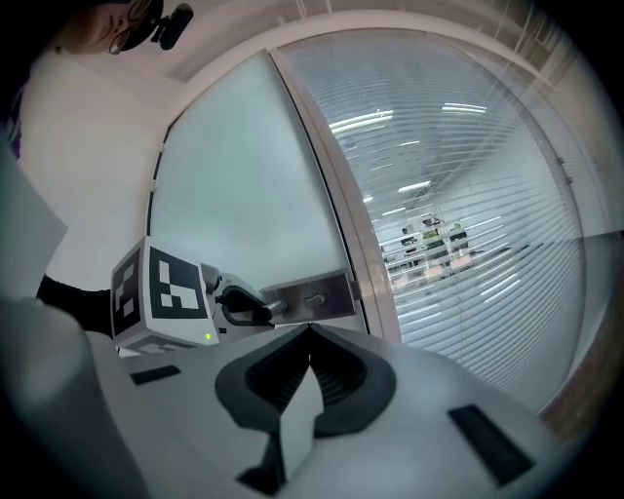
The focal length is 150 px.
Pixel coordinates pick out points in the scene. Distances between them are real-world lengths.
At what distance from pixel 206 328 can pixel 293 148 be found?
40.6 centimetres

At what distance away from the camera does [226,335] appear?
5.23 inches

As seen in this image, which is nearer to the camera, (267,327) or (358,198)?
(267,327)

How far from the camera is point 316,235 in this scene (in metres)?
0.303

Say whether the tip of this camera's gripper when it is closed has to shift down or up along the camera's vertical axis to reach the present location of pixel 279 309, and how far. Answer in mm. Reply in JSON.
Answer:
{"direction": "down", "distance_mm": 37}

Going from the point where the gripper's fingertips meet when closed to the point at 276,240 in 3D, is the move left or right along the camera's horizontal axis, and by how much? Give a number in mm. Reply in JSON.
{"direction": "left", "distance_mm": 74}

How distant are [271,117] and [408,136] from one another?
406 mm

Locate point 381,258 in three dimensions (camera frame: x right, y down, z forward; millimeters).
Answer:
(121, 13, 240)

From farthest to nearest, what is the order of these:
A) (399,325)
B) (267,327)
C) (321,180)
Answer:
(321,180) > (399,325) > (267,327)

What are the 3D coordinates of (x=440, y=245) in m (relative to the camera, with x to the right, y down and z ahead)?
(0.248, -0.012, 0.231)

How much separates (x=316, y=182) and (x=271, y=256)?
19.5cm

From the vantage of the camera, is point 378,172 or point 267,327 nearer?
point 267,327

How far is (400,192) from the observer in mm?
255

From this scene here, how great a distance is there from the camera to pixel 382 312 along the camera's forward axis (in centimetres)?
23.4

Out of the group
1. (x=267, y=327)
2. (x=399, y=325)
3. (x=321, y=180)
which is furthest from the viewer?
(x=321, y=180)

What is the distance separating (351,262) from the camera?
25.9cm

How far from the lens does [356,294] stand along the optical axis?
0.207 metres

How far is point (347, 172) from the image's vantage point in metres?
0.266

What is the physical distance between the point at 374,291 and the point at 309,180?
0.269m

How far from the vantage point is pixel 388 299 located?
0.234 m

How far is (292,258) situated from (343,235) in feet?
0.394

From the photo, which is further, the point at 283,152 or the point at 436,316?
the point at 283,152

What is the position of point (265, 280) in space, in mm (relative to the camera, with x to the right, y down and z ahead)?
(-106, 66, 323)

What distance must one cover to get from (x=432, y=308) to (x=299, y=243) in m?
0.300

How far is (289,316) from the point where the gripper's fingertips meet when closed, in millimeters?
138

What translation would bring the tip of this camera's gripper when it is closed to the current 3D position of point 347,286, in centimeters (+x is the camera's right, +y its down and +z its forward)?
(5.7, -0.3, 9.6)

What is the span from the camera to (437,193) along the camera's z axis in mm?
236
